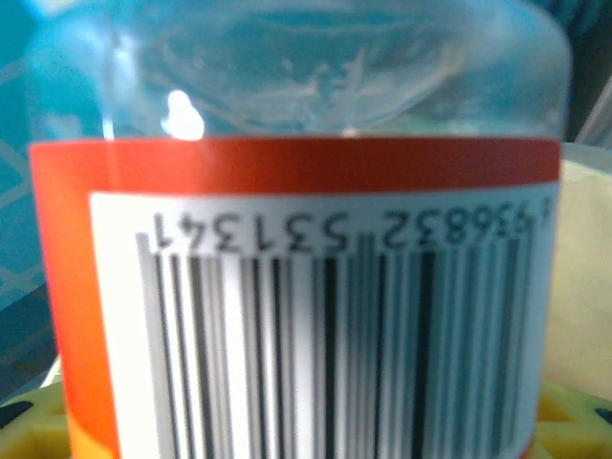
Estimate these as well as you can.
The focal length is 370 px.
[request] the orange-labelled plastic bottle near (306, 191) further than 3 cm from cam
Yes or no?
[reply] yes
[request] Estimate depth: the spot at (30, 198). A rough figure will do. Reply in plain English.
[reply] The distance from the camera to the spot at (30, 198) is 14 cm.
[request] the depth at the spot at (579, 280)? A rough figure will do. Reply in plain English.
[reply] The spot at (579, 280) appears at a camera distance of 17 cm.
